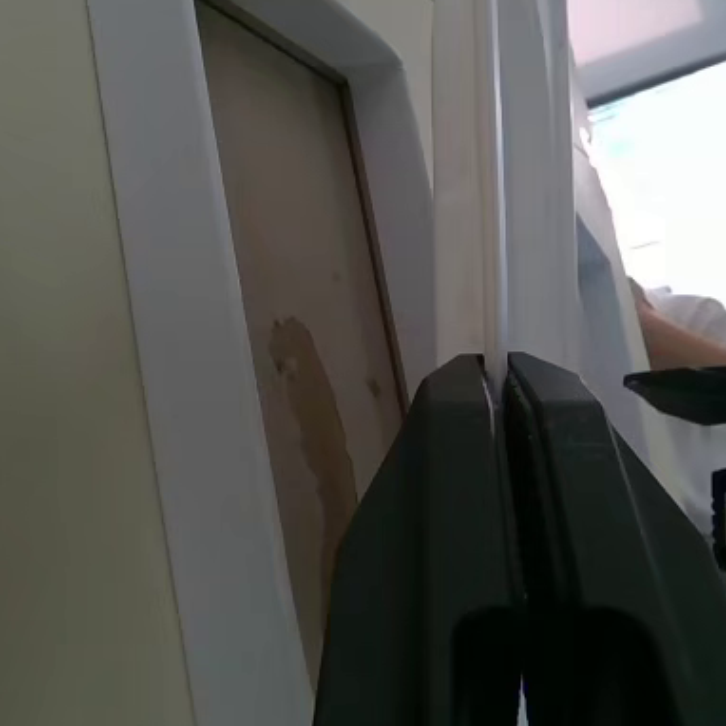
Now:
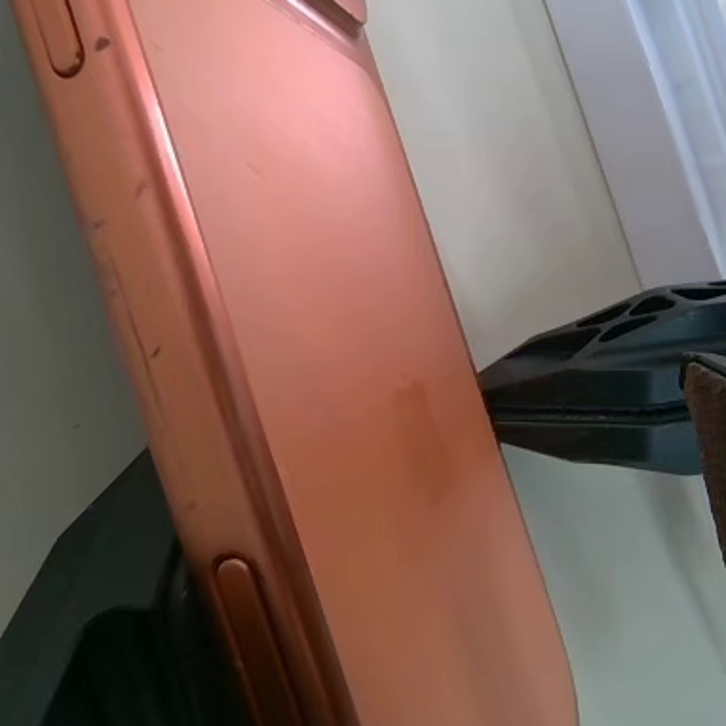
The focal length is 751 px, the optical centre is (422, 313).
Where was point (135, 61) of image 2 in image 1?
out of view
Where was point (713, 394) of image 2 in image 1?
on the gripper
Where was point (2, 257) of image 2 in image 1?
out of view
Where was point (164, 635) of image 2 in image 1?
on the gripper
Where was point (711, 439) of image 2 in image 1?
on the gripper
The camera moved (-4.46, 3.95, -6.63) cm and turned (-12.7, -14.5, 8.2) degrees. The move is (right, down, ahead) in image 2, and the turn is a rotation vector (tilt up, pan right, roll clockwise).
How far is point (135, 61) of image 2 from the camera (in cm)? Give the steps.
Same point in image 1: out of view, so can't triangulate
Estimated depth ≈ 6.0 cm
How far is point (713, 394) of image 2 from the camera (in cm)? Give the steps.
Same point in image 1: it moves with the camera, so can't triangulate
Estimated depth ≈ 9.6 cm
